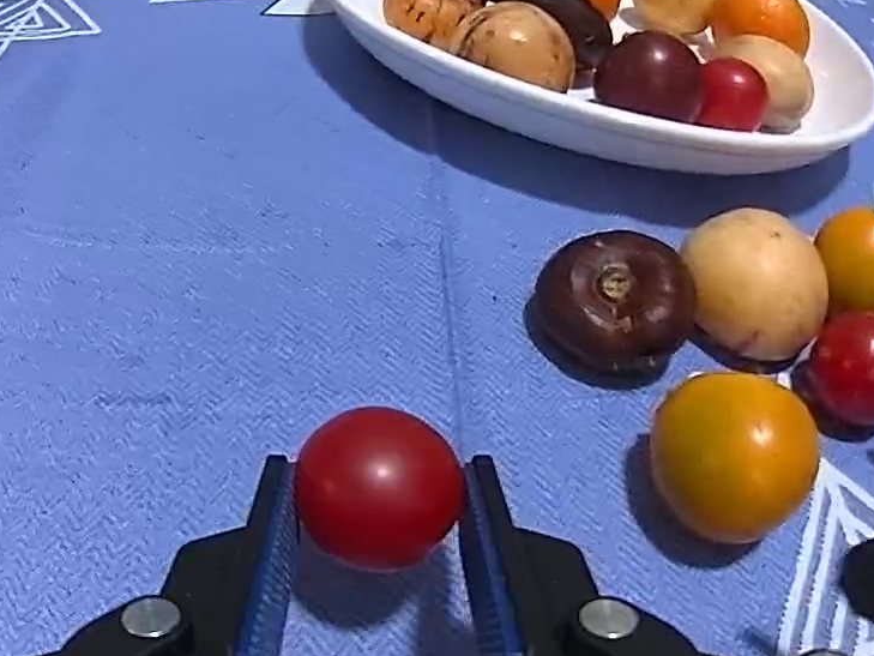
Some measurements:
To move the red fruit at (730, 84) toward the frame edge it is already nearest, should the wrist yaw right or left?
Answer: Left.
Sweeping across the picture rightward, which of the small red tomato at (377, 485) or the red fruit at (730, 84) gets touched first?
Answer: The small red tomato.
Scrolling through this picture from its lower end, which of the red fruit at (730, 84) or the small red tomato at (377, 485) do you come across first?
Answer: The small red tomato.
